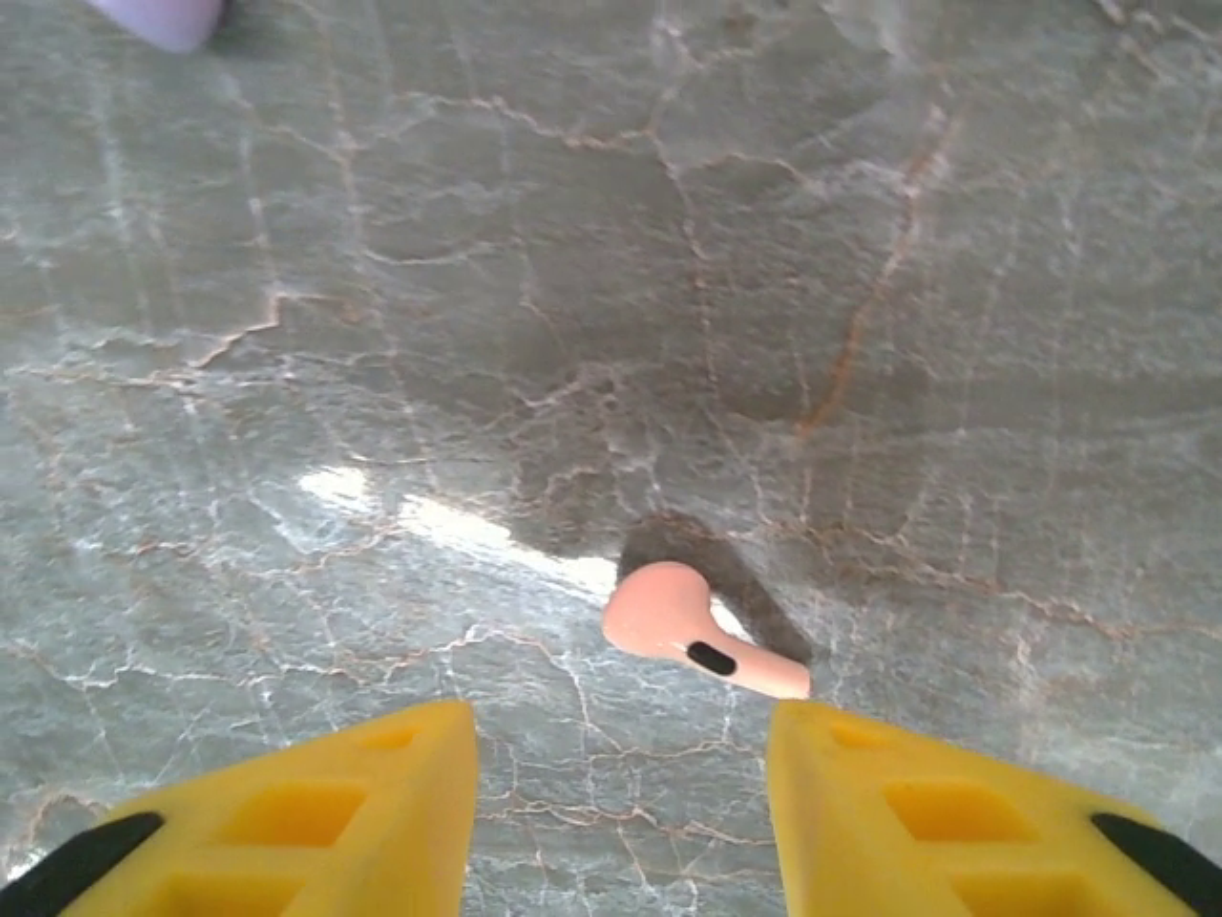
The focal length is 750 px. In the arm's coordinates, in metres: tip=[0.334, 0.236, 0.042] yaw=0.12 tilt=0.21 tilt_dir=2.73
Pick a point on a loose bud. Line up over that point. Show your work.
Loose bud: pixel (682, 635)
Spot straight below the gripper: (641, 658)
Error right in the picture ≈ 0.006 m
Error up in the picture ≈ 0.005 m
Picture right, in the arm's axes = (cos(yaw), sin(yaw)) = (cos(0.12), sin(0.12)) = (0.993, 0.120)
Picture up, in the arm's axes = (-sin(yaw), cos(yaw)) = (-0.120, 0.993)
Move = error right × picture right + error up × picture up = 0.006 × (0.993, 0.120) + 0.005 × (-0.120, 0.993) = (0.005, 0.006) m
Target = tip + move = (0.334, 0.236) + (0.005, 0.006) = (0.339, 0.242) m
Distance to move = √(0.005² + 0.006²) = 0.008 m
Already lined up (within 0.02 m)? 0.008 < 0.02, so yes
